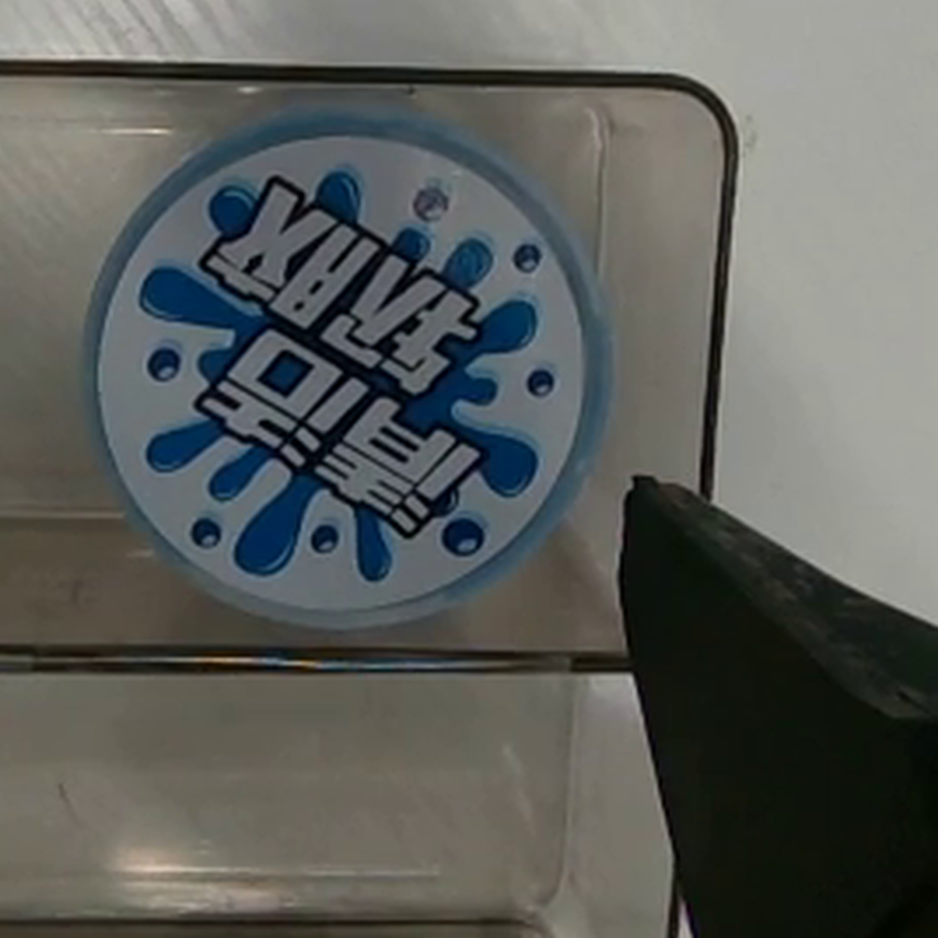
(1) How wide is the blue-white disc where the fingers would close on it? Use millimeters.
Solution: about 62 mm
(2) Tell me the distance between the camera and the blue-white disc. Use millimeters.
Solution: about 163 mm
